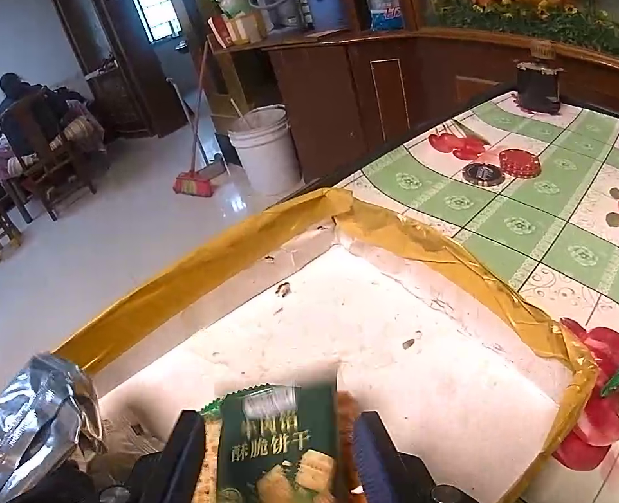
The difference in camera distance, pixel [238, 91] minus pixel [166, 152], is -42.1 inches.
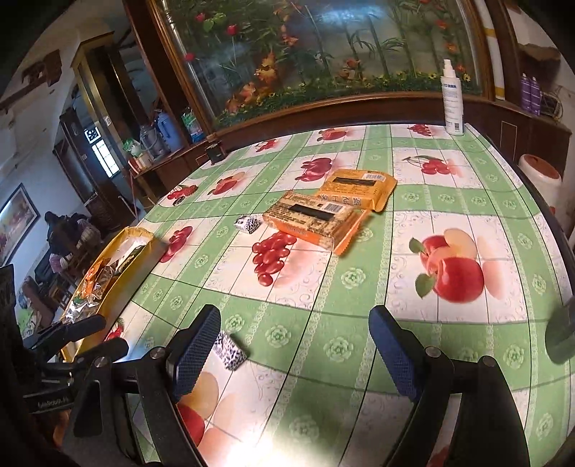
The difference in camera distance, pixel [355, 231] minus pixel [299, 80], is -30.5 inches.
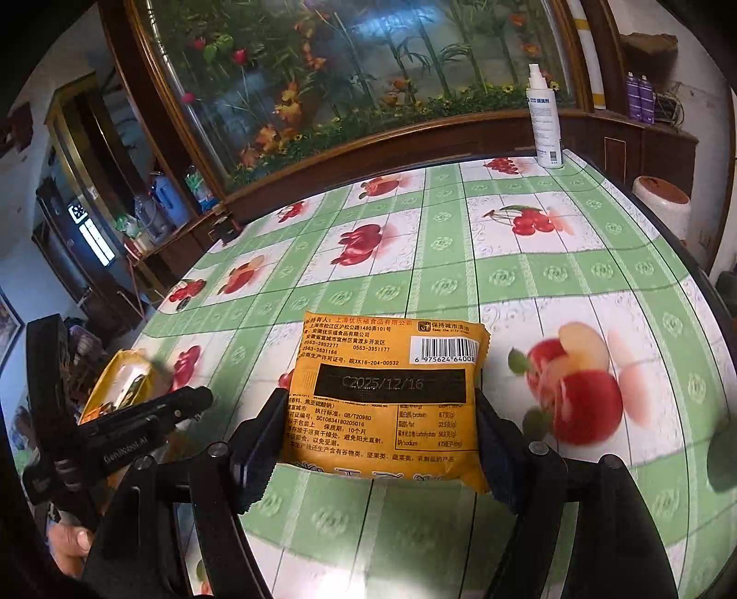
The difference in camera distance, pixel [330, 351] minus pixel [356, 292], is -6.1 inches.
